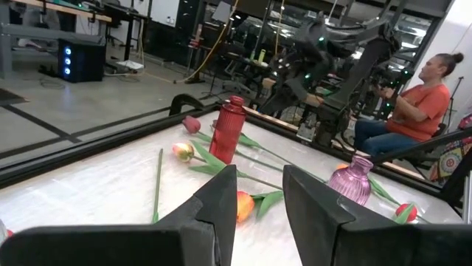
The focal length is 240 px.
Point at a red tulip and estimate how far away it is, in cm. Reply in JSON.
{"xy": [190, 122], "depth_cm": 57.4}
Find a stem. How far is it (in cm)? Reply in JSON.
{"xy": [159, 159], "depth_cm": 43.5}
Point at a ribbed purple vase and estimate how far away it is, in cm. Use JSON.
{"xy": [348, 182], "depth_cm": 35.3}
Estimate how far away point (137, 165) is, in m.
0.404
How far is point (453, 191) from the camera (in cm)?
64.5
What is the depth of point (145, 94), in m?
3.376
